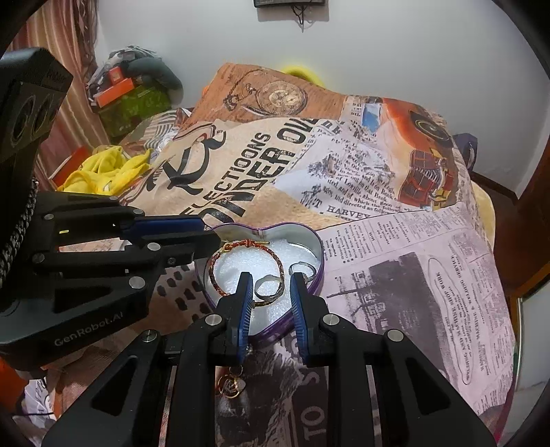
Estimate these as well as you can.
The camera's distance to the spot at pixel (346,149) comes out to 10.4 in.
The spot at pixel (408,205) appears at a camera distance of 8.8 in.
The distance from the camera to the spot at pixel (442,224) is 7.5 in.
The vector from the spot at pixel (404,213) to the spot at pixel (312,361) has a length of 8.3 in.
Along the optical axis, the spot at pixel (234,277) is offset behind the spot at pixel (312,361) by 3.5 in.
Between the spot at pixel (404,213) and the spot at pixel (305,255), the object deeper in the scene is the spot at pixel (404,213).
